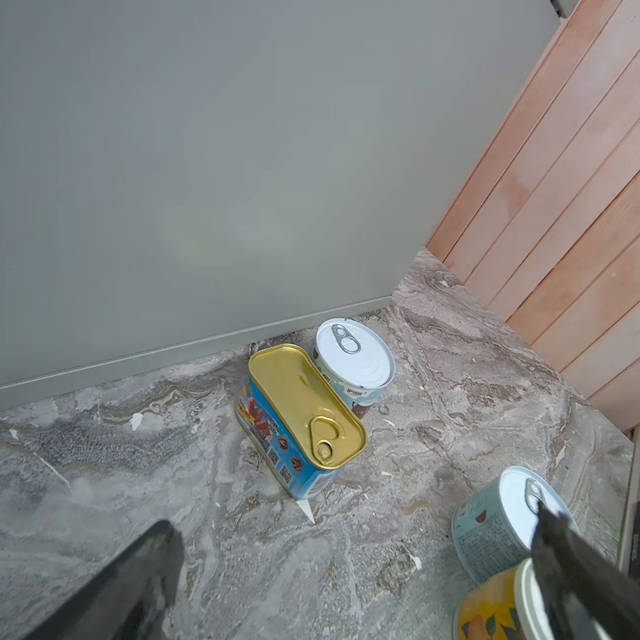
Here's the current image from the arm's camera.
<question>remaining gripper advance to the gold oblong tin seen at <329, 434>?
(1) 6.3 cm
(2) 9.2 cm
(3) 4.3 cm
(4) 13.6 cm</question>
<answer>(4) 13.6 cm</answer>
<question>remaining gripper advance to the silver-lidded can seen at <351, 354>?
(1) 13.7 cm
(2) 9.2 cm
(3) 30.4 cm
(4) 20.4 cm</question>
<answer>(4) 20.4 cm</answer>
<question>Follow the gripper's pointing line: does it get within 5 cm of the gold oblong tin?
(1) Yes
(2) No</question>
<answer>(2) No</answer>
